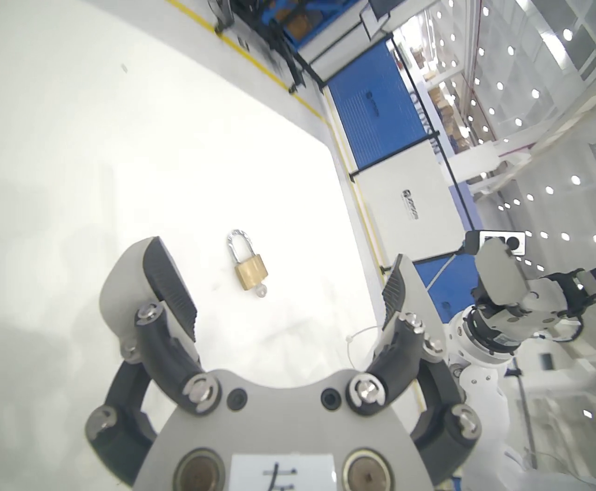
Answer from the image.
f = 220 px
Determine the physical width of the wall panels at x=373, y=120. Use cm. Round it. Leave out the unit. 87
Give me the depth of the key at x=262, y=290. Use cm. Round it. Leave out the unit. 31
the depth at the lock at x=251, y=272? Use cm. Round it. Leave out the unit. 29
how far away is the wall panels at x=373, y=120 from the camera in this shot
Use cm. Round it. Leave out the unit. 287
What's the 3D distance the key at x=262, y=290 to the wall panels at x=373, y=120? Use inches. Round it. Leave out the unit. 130
